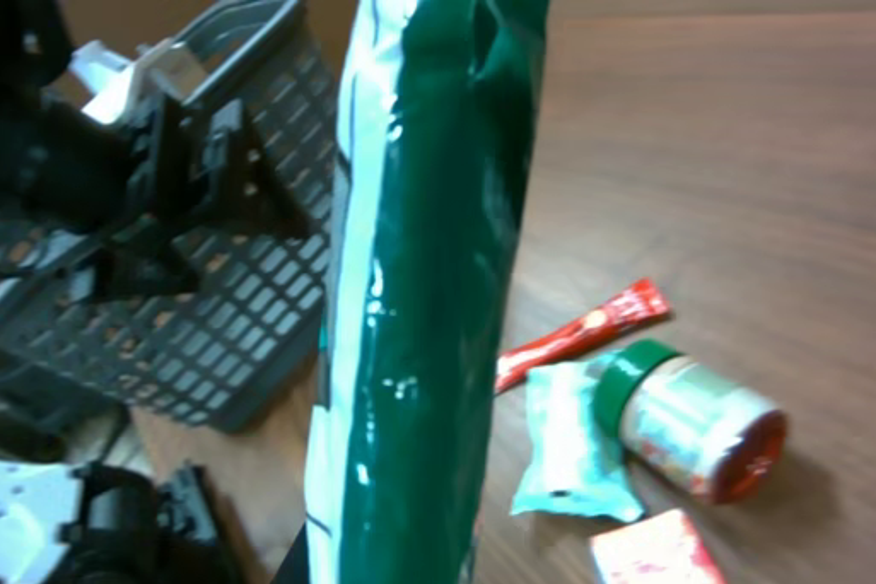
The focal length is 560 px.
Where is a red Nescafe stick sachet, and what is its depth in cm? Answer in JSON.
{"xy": [636, 306], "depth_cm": 42.0}
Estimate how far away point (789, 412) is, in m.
0.332
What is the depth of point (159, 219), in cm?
24.3
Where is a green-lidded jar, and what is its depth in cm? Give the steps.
Position in the image: (700, 426)
Edges: (661, 472), (713, 372)
Apparent size = √((713 − 661)² + (472 − 372)²) = 113 px
Actual size ≈ 6.4 cm
Depth = focal length × actual size ÷ apparent size = 560 × 6.4 ÷ 113 = 31.7 cm
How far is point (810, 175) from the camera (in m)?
0.419
